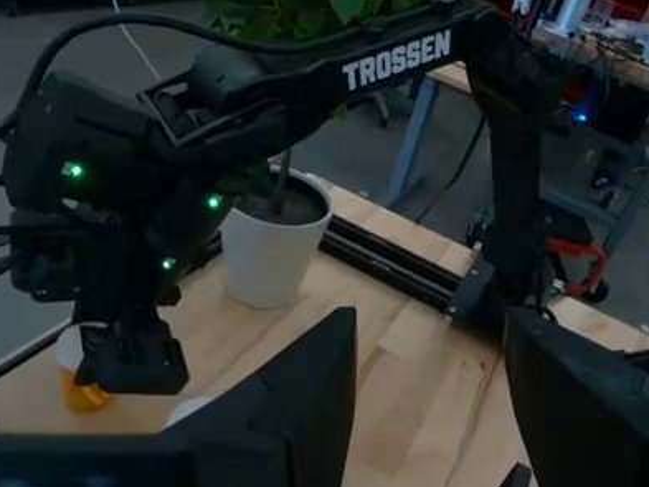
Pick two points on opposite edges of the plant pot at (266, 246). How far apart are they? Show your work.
Physical span ≈ 17.4 cm
Edges: (241, 301), (297, 173)
Span in pixels = sqrt((297 - 241)^2 + (301 - 173)^2) = 140 px
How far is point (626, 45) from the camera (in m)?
2.353
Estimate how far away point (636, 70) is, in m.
2.178
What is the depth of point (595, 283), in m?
2.515
